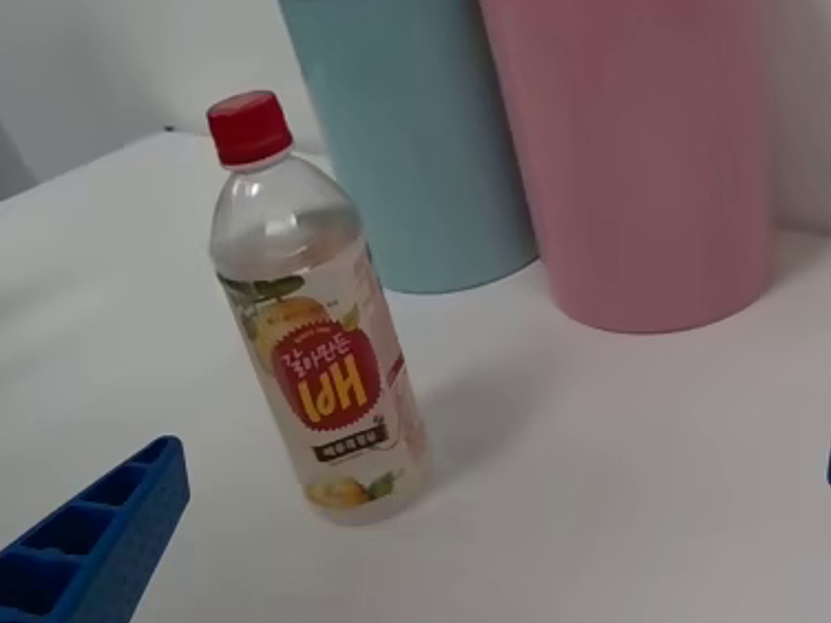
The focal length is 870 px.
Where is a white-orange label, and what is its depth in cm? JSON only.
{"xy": [337, 378], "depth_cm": 38.9}
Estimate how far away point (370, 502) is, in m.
0.415
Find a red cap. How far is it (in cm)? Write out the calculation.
Position in the image: (250, 127)
Opposite edges: (212, 141), (284, 117)
Size in the image = sqrt((284 - 212)^2 + (141 - 117)^2) = 76 px
Physical size: about 3.0 cm
Depth = focal length * physical size / size in the image = 870 * 3.0 / 76 = 34.3 cm
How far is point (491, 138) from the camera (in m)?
0.562
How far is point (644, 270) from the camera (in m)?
0.491
